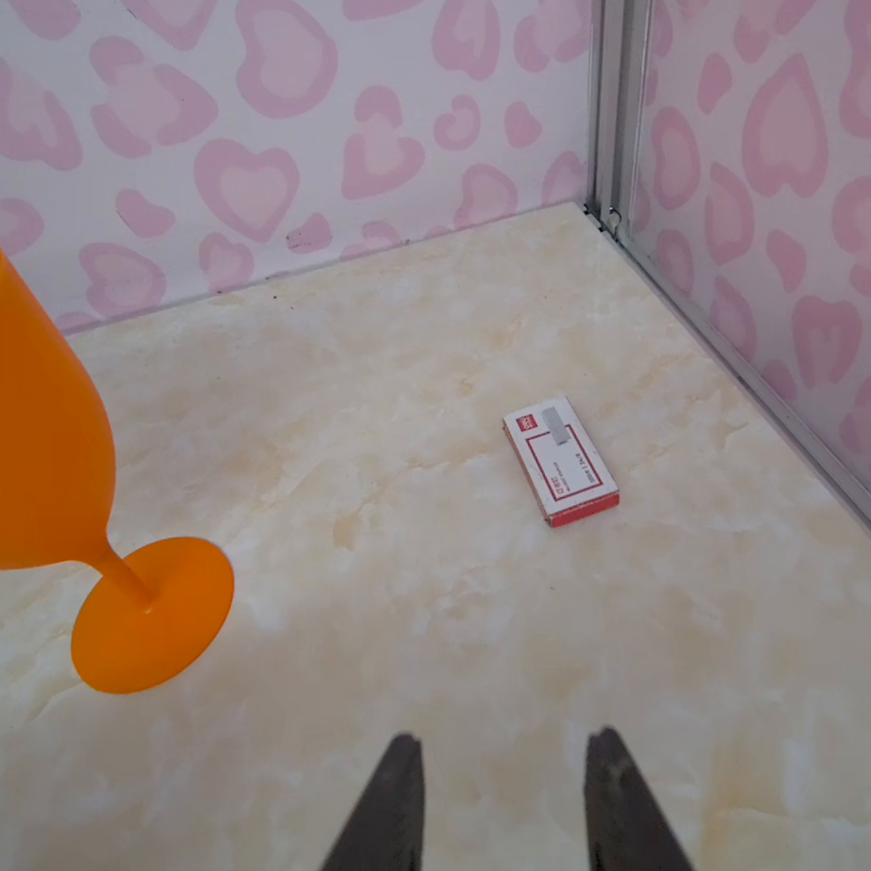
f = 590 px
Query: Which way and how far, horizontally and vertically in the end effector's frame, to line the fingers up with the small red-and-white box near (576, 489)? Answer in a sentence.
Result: Go 39 mm right and 74 mm down.
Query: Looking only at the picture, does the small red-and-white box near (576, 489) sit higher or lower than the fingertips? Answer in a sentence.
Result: In the picture, the small red-and-white box near (576, 489) appears higher than the fingertips.
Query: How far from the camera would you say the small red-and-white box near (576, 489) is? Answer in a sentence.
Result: It's about 303 mm away.
